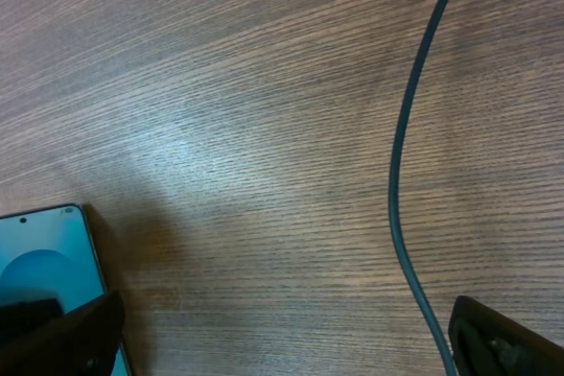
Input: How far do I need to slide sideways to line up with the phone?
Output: 15.6 centimeters left
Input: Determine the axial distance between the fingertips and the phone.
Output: Approx. 9.2 centimeters
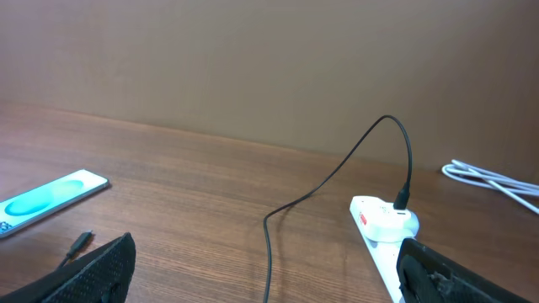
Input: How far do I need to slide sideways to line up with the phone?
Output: 31.2 centimeters left
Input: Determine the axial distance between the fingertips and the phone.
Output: Approx. 21.2 centimeters
